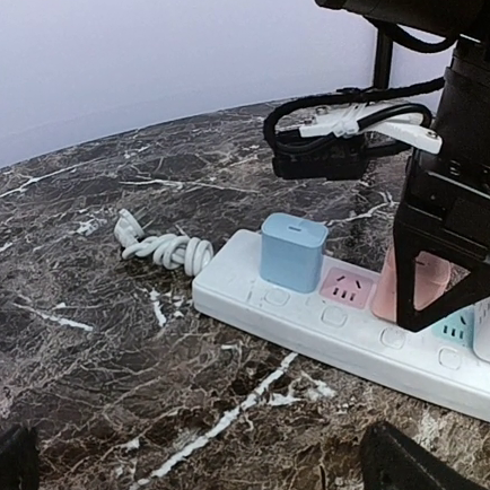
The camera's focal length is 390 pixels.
Compared with the white power strip, the jaws are further to the left in the image.
Moving the pale blue plug over to the white power strip requires a horizontal shift in the frame to the right.
Vertical direction in the photo, the white power strip to the pale blue plug: up.
